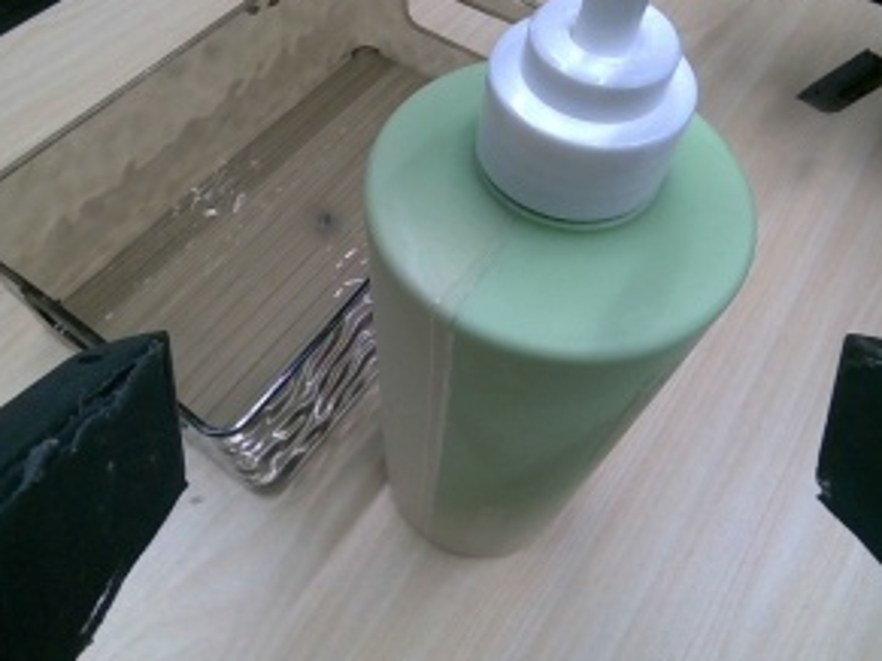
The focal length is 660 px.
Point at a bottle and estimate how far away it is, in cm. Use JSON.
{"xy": [562, 213], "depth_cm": 11.8}
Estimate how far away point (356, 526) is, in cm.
27.5
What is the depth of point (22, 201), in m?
0.279
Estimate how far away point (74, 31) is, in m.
0.428
